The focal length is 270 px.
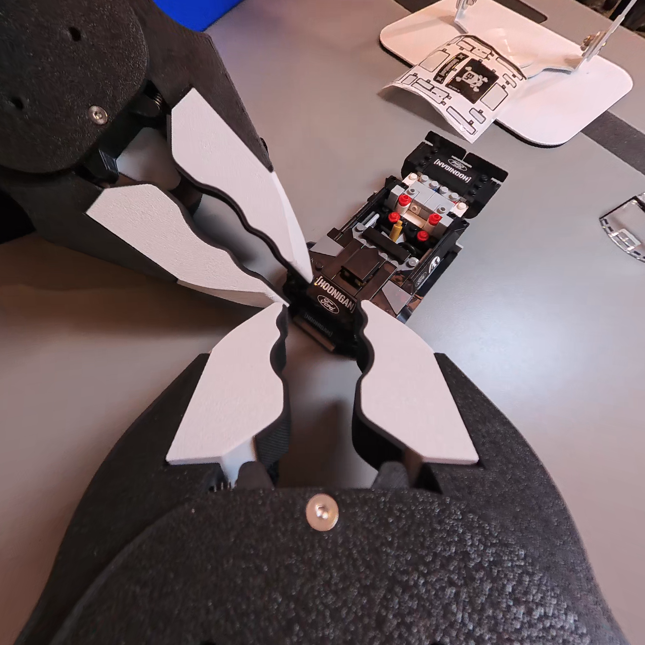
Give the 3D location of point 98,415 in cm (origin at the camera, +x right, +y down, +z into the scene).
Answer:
(-12.6, 5.3, 15.2)

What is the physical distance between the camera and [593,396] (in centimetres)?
16.4

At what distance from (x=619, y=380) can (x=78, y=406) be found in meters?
0.323

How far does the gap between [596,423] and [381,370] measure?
0.539ft

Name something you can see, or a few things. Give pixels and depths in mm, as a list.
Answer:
- sticker sheet [454,80]: 247 mm
- half-built black lego car [412,230]: 175 mm
- grey tabletop [488,348]: 173 mm

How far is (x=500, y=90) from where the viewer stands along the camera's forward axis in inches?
9.83

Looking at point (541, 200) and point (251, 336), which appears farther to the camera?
point (541, 200)

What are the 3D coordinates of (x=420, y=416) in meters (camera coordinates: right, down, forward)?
(0.026, 0.025, 0.072)

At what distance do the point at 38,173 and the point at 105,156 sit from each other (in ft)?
0.074

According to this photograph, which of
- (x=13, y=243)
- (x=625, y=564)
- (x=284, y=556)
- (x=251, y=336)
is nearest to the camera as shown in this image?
(x=284, y=556)

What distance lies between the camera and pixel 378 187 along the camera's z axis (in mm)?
218

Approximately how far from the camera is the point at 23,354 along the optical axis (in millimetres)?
163

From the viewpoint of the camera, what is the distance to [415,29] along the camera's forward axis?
0.295 meters

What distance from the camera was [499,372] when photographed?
16.8 centimetres

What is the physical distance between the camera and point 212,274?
12.7cm

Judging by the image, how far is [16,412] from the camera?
0.498ft

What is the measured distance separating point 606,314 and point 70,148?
0.303m

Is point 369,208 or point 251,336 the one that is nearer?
point 251,336
